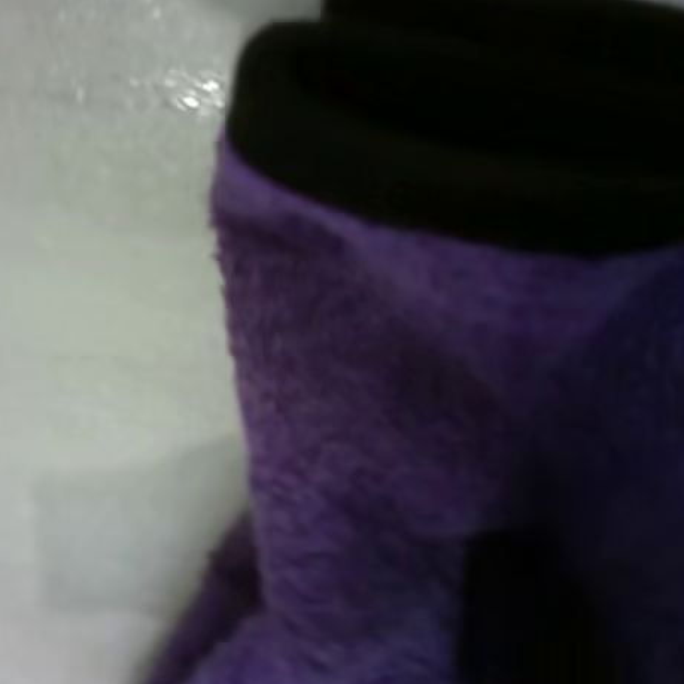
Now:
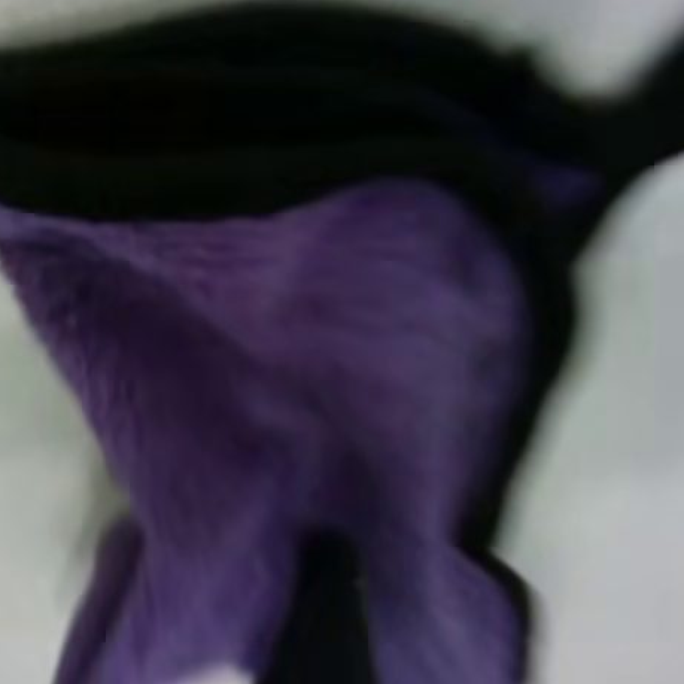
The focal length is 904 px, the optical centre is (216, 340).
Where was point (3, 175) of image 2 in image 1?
moved
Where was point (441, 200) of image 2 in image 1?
out of view
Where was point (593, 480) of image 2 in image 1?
out of view
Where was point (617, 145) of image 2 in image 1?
out of view
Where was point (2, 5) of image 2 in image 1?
out of view
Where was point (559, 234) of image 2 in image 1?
out of view
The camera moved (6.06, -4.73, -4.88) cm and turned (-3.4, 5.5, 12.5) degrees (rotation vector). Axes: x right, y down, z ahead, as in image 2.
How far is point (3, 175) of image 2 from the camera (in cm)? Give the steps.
In image 1: it moved, so can't triangulate
Estimated depth ≈ 13.3 cm
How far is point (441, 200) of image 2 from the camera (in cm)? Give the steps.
In image 1: out of view, so can't triangulate
Estimated depth ≈ 14.2 cm
